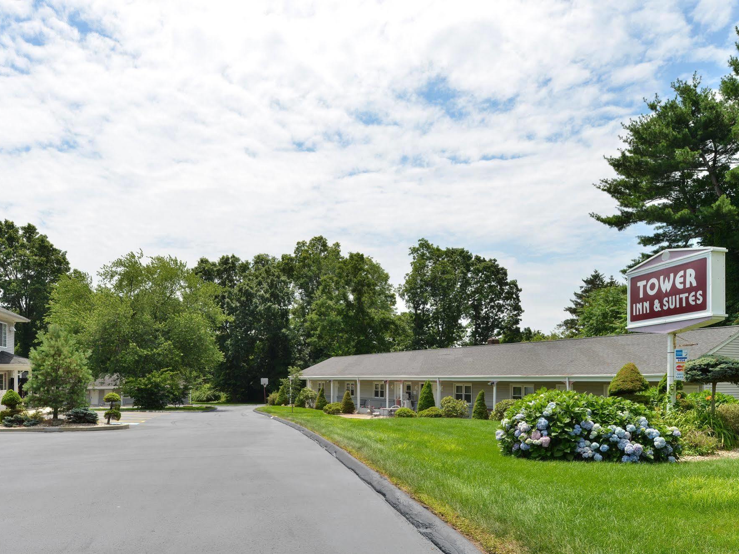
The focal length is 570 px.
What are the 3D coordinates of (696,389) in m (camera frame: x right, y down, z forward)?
(13.45, 4.63, 23.75)

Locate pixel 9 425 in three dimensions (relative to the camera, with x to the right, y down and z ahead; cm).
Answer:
(-1453, 600, 2300)

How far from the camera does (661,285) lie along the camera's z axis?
13417 mm

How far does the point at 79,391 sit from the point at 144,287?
31313 millimetres

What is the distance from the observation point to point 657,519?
5973mm

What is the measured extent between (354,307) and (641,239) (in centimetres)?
3324

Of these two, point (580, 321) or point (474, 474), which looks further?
point (580, 321)

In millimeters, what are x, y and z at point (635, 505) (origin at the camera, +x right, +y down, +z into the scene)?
(3044, 2612, 6603)

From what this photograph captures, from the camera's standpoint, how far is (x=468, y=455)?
11.4 m

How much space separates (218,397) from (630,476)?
229 feet

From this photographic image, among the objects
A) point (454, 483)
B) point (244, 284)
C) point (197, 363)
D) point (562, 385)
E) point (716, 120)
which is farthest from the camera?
point (244, 284)

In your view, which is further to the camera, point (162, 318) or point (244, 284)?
point (244, 284)

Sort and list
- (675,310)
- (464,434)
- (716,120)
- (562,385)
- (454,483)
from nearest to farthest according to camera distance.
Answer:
1. (454,483)
2. (675,310)
3. (464,434)
4. (562,385)
5. (716,120)

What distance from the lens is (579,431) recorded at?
34.1ft

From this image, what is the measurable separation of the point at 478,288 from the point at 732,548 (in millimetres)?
66665

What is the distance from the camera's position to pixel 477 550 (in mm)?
5523

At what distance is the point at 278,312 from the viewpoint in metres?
67.9

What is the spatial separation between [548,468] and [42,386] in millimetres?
21987

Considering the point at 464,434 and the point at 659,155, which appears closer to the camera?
the point at 464,434

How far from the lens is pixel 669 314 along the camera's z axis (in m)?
13.1

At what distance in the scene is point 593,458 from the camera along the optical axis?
1017 cm

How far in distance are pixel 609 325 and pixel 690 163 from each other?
14.9 metres

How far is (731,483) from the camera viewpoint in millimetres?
7370
